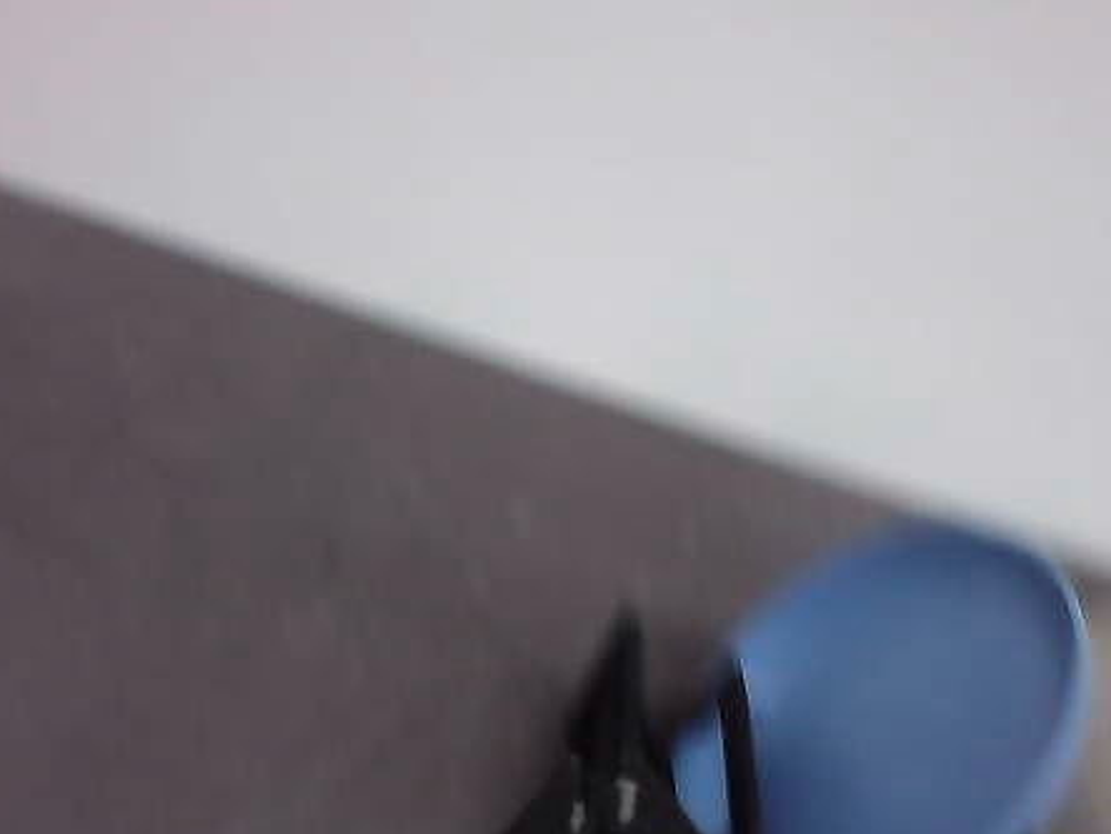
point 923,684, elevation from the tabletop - 12 cm
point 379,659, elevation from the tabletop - 0 cm
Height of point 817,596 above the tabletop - 10 cm
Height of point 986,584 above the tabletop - 16 cm
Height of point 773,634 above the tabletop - 7 cm
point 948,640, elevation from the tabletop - 13 cm
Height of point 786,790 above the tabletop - 5 cm
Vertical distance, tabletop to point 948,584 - 14 cm
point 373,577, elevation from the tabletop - 0 cm
